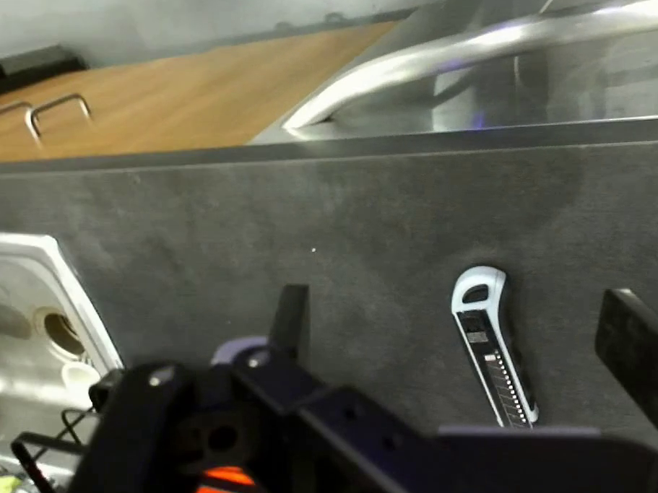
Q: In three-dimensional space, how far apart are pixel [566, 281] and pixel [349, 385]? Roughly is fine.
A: 8 in
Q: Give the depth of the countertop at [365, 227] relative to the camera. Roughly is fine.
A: 15 in
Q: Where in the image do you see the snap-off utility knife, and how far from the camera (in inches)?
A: [490, 348], 14 in
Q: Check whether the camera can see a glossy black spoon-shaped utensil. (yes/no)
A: No
